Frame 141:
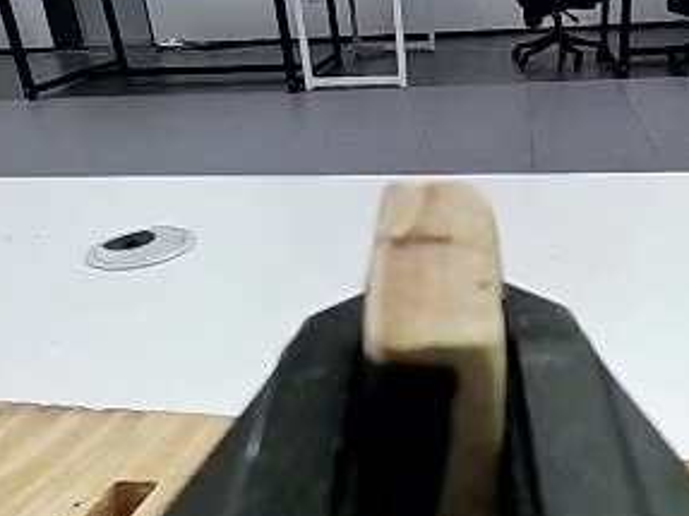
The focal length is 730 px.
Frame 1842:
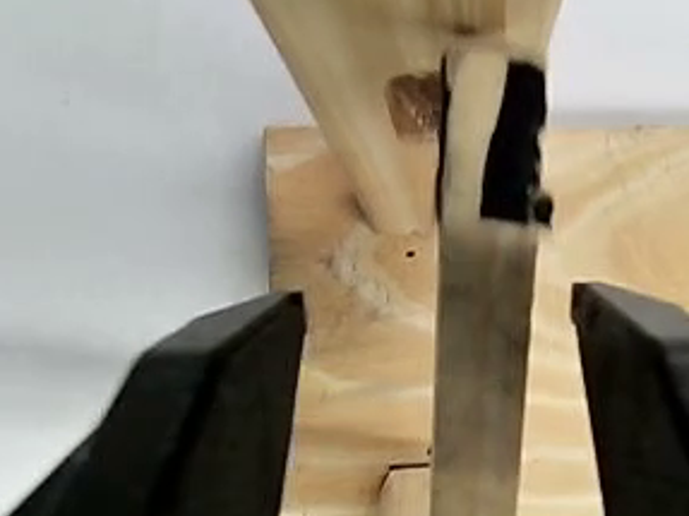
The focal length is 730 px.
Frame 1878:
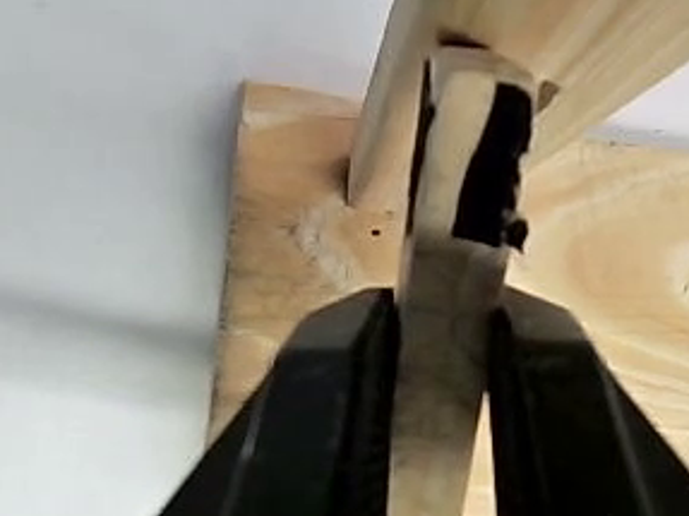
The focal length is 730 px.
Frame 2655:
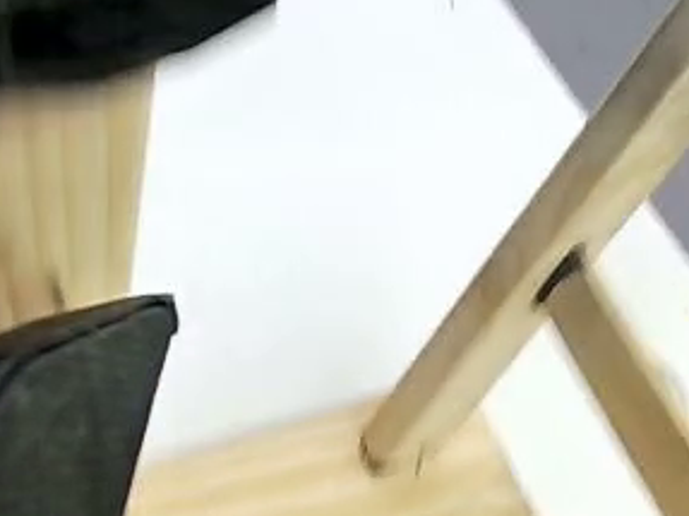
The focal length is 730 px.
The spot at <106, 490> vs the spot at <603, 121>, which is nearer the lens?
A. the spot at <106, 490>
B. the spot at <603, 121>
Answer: A
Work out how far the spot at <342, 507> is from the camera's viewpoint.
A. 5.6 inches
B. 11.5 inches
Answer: B
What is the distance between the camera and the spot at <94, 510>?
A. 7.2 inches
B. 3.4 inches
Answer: B
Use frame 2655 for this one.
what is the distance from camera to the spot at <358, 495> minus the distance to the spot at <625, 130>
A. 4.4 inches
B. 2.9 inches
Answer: A
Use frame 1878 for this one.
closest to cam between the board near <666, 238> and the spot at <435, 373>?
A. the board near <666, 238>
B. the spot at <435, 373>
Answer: B
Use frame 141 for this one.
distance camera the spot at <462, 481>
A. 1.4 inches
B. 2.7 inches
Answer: B
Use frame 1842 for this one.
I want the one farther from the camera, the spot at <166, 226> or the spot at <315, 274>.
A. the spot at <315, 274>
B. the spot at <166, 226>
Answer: B
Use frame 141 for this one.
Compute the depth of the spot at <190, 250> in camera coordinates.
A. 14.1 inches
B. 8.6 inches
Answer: A
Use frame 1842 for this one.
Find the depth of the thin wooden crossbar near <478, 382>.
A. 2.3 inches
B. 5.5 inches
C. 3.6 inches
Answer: C
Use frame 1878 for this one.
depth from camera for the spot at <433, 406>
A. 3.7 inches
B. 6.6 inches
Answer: A
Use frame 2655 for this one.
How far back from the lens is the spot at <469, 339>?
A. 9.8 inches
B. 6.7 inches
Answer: A
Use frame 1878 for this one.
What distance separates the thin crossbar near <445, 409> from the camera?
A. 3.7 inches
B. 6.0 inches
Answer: A
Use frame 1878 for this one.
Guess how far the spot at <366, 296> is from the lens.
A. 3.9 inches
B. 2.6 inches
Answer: A
